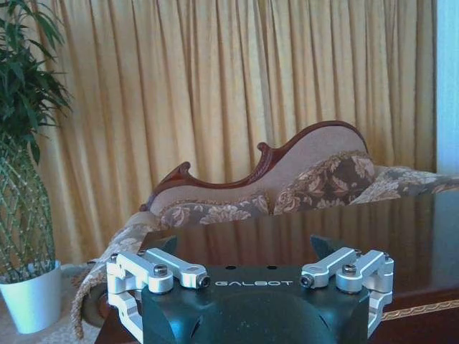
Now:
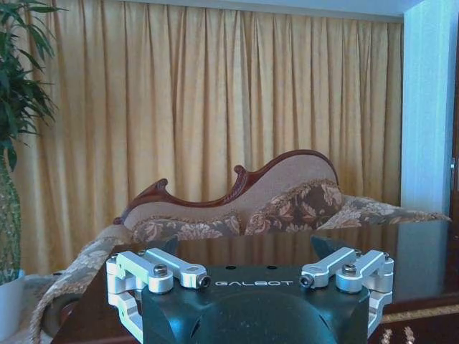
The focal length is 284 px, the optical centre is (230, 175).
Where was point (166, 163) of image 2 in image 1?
[186, 146]
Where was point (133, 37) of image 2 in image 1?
[141, 17]
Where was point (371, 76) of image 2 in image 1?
[398, 35]
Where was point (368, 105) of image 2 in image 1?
[396, 68]
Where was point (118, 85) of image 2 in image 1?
[131, 69]
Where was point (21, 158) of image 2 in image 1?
[44, 151]
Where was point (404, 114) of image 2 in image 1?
[439, 73]
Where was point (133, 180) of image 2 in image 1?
[155, 165]
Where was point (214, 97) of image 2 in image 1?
[230, 73]
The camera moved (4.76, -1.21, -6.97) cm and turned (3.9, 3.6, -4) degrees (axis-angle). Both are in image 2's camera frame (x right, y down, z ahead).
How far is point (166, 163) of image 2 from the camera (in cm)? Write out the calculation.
Same point in image 1: (186, 146)
Lens distortion: small
Without the rotation = (186, 146) rotated by (-3.9, -3.6, 4) degrees = (169, 162)
Shift in x = 169 − 166 = 3 px, too small to triangulate
Depth by eye ≈ 248.8 cm
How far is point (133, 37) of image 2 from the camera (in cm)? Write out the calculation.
Same point in image 1: (141, 17)
Lens distortion: small
Without the rotation = (141, 17) rotated by (-3.9, -3.6, 4) degrees = (135, 32)
Shift in y = 32 − 37 = -5 px, too small to triangulate
Depth by eye ≈ 237.9 cm
